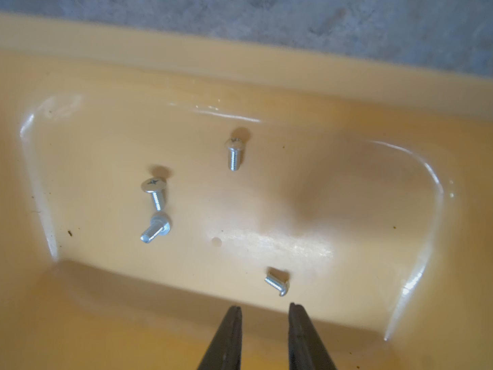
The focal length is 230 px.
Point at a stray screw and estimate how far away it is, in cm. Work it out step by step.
Position in the image: (153, 185)
Endpoints: (149, 179), (164, 201)
Size in the image = sqrt((164 - 149)^2 + (201 - 179)^2) = 27 px
Real size ≈ 1.3 cm
Depth = focal length * real size / size in the image = 230 * 1.3 / 27 = 11.1 cm
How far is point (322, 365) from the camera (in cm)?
6.3
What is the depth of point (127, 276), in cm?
15.1
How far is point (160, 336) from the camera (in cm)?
15.6
